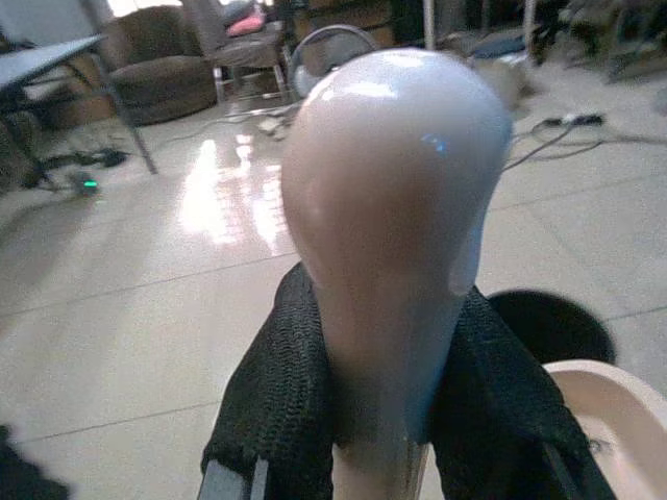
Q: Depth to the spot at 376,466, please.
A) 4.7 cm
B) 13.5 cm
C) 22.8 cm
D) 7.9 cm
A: D
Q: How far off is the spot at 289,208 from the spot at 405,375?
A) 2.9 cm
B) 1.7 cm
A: A
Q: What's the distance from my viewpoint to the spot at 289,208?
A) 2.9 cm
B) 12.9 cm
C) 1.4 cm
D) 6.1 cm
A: D
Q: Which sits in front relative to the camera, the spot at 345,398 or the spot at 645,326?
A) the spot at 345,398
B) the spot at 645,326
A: A
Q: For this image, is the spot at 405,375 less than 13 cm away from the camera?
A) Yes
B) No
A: A
